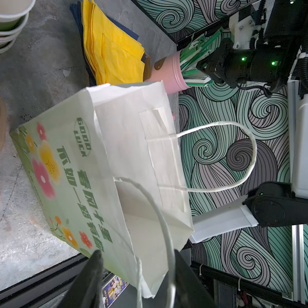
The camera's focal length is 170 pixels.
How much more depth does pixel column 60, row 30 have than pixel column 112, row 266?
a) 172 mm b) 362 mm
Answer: a) 172 mm
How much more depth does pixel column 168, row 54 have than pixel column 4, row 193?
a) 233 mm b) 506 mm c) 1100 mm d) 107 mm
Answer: b) 506 mm
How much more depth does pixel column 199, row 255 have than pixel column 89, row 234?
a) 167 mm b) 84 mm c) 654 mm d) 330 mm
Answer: c) 654 mm
